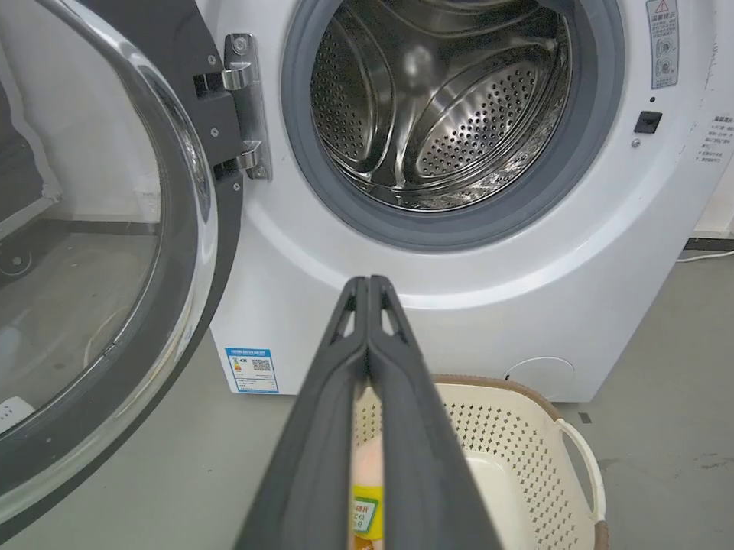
For point <92, 345> and point <199, 484>, whose distance to the camera is larger?
A) point <92, 345>
B) point <199, 484>
B

Determine the additional camera distance of point <302, 278> over point <190, 48>.
A) 2 inches
B) 8 inches
C) 3 inches
D) 5 inches
B

Point <159, 306> to point <92, 345>, how far?
A) 3 inches
B) 5 inches
C) 7 inches
D) 2 inches
D

Camera distance of point <465, 369>?
A) 23 inches
B) 48 inches
A

Which of these is closer to the viewer: point <699, 423> or point <159, 306>?
A) point <159, 306>
B) point <699, 423>
A

